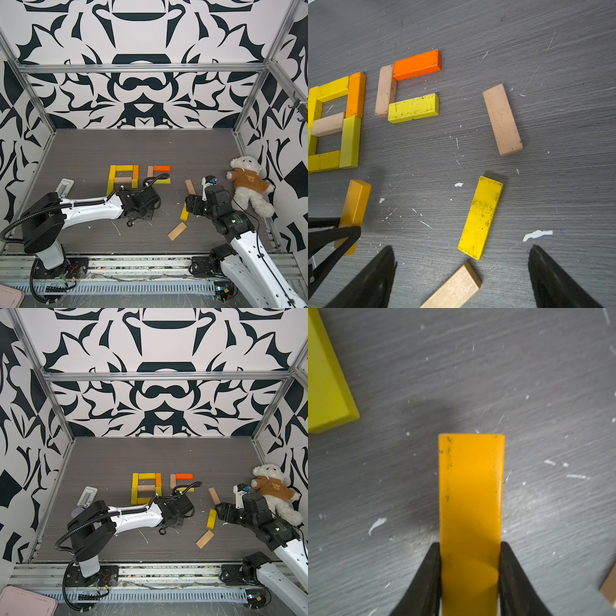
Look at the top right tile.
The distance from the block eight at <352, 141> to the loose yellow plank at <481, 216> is 0.267 m.
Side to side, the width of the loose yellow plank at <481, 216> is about 0.031 m.
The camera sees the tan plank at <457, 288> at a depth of 0.211 m.
